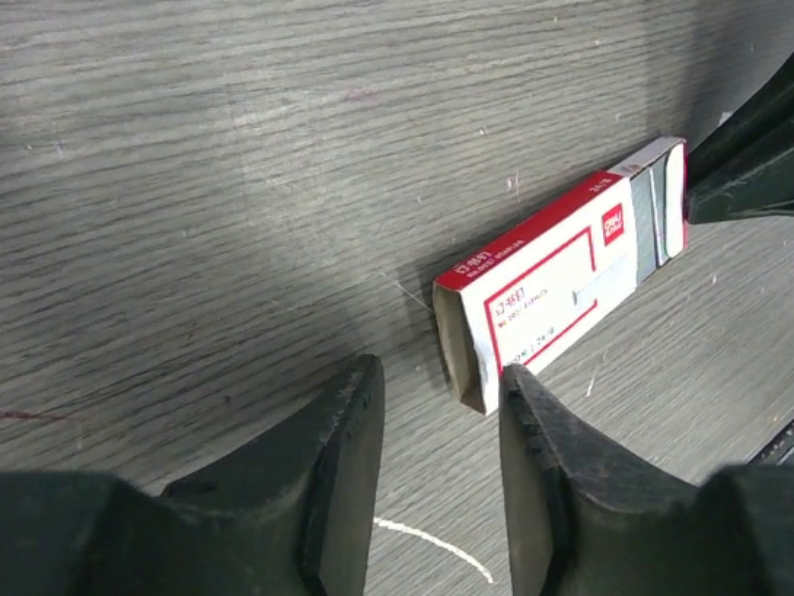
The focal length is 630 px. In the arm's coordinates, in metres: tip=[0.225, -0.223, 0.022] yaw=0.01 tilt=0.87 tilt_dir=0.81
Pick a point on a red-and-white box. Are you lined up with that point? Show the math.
Red-and-white box: pixel (538, 286)
Going straight down, the gripper lands at: (406, 359)
Gap right in the picture ~ 0.031 m
Gap up in the picture ~ 0.016 m
Picture right, in the arm's axes = (cos(yaw), sin(yaw)) = (cos(0.01), sin(0.01)) = (1.000, 0.010)
Picture up, in the arm's axes = (-sin(yaw), cos(yaw)) = (-0.010, 1.000)
Move = gap right * picture right + gap up * picture up = 0.031 * (1.000, 0.010) + 0.016 * (-0.010, 1.000) = (0.031, 0.016) m
Goal = tip + move = (0.225, -0.223) + (0.031, 0.016) = (0.256, -0.207) m
Distance to move = sqrt(0.031**2 + 0.016**2) = 0.035 m
Lined up (within 0.02 m)? 0.035 >= 0.02, so no
